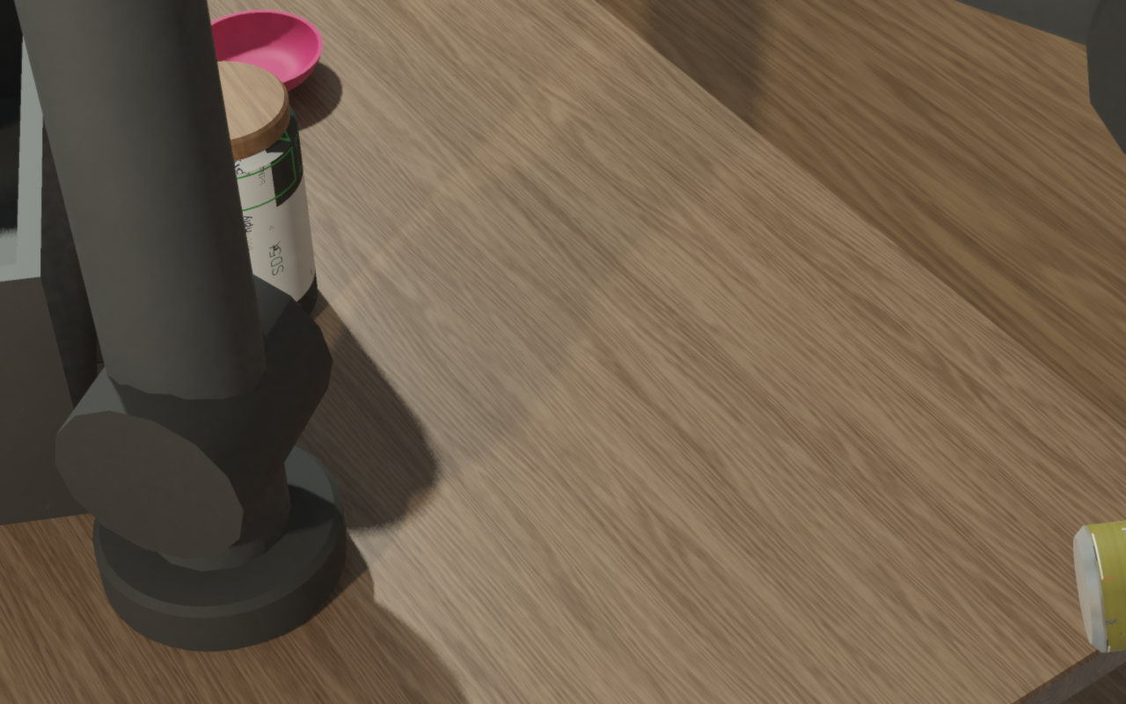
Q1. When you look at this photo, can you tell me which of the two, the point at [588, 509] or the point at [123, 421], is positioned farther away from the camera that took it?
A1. point at [588, 509]

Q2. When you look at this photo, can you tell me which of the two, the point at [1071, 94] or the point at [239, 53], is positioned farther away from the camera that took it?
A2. point at [239, 53]

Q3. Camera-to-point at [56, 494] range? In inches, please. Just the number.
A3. 41.0

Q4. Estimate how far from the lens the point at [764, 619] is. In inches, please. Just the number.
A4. 39.4

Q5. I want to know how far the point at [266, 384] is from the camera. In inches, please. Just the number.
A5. 36.5

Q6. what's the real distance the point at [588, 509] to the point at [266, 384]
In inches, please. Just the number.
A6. 8.4

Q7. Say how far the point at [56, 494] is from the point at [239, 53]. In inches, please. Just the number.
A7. 16.9

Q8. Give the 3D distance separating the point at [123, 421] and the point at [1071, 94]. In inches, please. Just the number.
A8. 20.3

